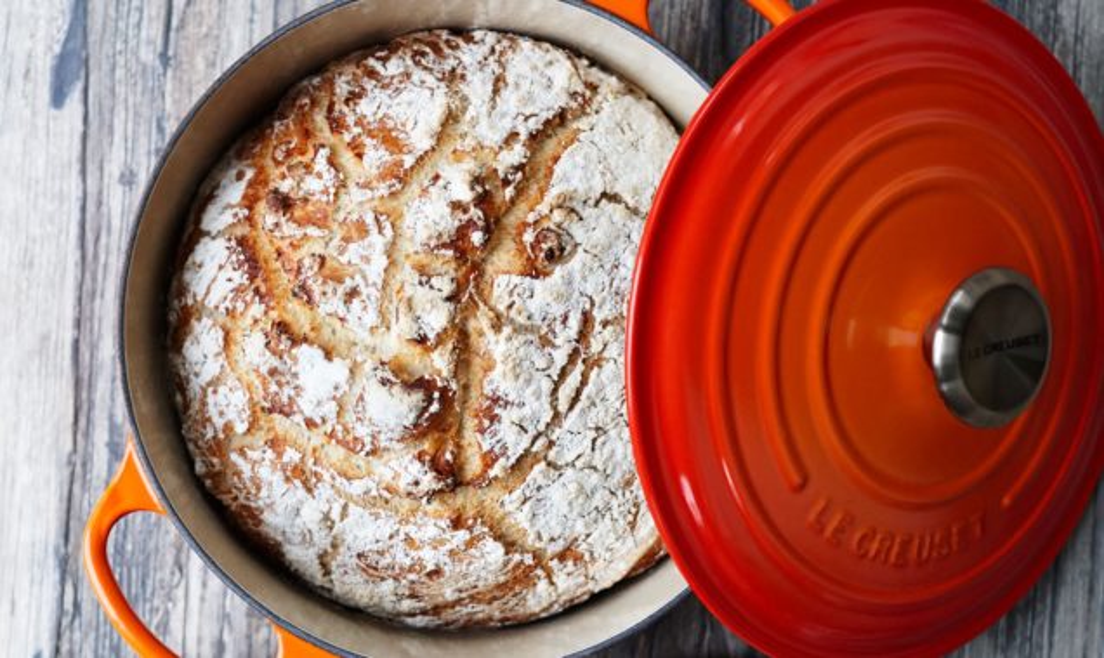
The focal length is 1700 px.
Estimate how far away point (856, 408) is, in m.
0.568
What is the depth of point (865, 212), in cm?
56.1
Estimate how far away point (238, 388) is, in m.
0.637
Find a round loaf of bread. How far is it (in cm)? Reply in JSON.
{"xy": [429, 329], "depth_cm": 61.7}
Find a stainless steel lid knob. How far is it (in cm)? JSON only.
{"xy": [992, 348], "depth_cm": 54.9}
